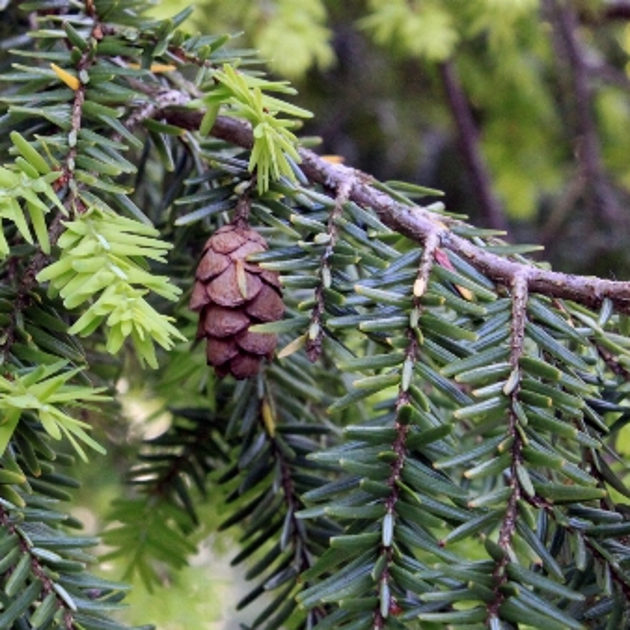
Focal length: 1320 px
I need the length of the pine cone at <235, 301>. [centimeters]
2.4

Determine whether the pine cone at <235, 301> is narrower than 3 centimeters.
yes

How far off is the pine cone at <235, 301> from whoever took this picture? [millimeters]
199

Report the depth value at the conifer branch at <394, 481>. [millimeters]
186

